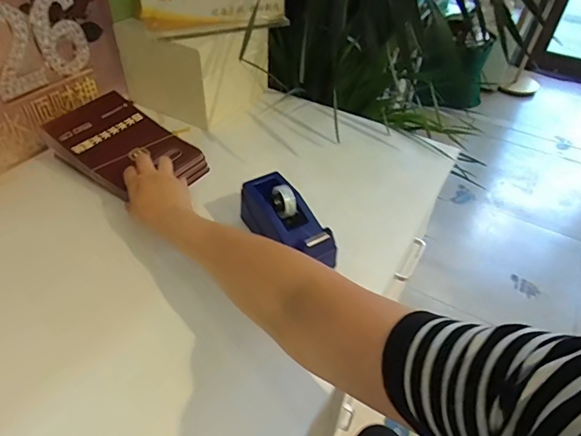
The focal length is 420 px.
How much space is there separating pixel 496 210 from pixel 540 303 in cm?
46.2

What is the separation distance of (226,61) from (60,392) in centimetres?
57.1

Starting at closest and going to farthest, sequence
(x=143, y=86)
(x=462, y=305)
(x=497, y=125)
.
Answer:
(x=143, y=86), (x=462, y=305), (x=497, y=125)

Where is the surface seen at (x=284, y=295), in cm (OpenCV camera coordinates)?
(-0.5, 6.9, 37.3)

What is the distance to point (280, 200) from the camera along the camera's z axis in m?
0.54

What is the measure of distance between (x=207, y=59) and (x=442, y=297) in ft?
3.68

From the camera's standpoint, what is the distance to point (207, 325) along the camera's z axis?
48.0 cm

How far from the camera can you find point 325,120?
80.7cm

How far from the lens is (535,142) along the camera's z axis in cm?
234.0

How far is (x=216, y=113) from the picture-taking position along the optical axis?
30.29 inches

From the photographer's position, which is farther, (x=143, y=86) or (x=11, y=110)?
(x=143, y=86)

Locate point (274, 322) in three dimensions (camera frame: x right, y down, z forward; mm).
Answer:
(-15, 95, 384)

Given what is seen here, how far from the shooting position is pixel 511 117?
8.246 ft

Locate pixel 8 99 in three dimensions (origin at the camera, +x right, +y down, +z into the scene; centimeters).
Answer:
(-43.4, -18.3, 64.8)

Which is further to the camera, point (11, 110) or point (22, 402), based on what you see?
point (11, 110)

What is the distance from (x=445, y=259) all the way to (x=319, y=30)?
1232 millimetres

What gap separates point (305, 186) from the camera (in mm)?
716

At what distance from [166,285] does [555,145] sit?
96.73 inches

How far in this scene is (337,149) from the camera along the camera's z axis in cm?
74.6

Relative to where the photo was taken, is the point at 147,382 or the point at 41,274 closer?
the point at 147,382

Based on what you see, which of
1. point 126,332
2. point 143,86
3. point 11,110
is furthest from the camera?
point 143,86

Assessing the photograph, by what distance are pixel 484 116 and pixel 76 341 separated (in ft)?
8.47

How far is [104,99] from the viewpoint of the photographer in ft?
2.34
